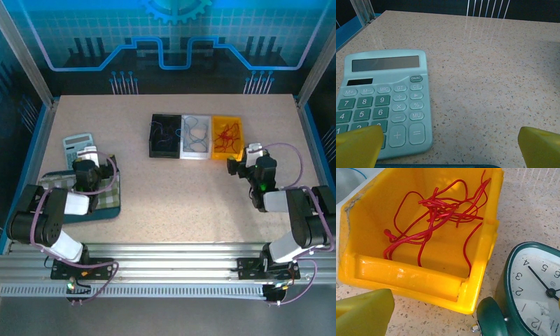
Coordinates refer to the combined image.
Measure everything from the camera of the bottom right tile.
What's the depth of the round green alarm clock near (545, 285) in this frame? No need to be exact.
About 135 mm
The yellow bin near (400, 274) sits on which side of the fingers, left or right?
Left
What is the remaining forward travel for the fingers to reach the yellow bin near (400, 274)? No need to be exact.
About 41 mm
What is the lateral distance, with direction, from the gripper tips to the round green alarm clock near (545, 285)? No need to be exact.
Right 57 mm
